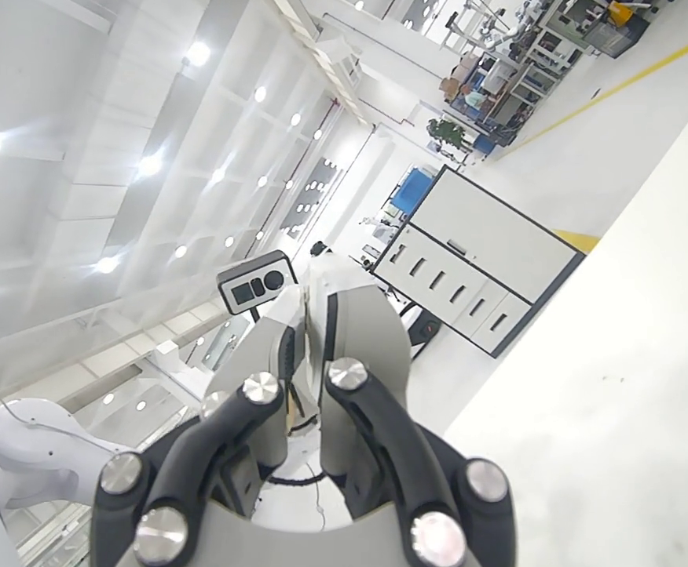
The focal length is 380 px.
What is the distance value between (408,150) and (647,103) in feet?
12.188

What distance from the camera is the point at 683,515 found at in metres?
0.241

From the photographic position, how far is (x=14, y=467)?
1.327 ft

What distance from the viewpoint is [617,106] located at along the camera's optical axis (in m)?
2.919

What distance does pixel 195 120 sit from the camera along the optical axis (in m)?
4.048

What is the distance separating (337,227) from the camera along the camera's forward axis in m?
6.162

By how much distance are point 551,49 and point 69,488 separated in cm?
588.9

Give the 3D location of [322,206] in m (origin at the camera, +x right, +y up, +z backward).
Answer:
(-0.316, 1.326, -6.331)

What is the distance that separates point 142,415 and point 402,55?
19.201ft

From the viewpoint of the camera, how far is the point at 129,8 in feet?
8.512

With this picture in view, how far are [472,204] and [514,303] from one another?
0.611 metres

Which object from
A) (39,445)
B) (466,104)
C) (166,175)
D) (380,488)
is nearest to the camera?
(380,488)

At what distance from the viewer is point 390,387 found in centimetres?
9.9

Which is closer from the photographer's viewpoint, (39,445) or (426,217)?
(39,445)

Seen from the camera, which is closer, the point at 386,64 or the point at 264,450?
the point at 264,450

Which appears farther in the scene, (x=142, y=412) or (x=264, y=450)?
(x=142, y=412)

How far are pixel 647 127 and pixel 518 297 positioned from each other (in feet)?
4.116

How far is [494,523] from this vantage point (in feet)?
0.220

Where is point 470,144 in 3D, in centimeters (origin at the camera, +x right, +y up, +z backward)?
(186.3, 204.5, -569.7)

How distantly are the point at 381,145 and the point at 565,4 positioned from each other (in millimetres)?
2852

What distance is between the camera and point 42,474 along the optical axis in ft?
1.381

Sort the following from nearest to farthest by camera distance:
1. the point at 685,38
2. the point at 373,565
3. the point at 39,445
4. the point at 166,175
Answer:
1. the point at 373,565
2. the point at 39,445
3. the point at 685,38
4. the point at 166,175

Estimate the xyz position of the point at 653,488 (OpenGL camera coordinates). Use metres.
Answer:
(0.213, -0.141, -0.272)
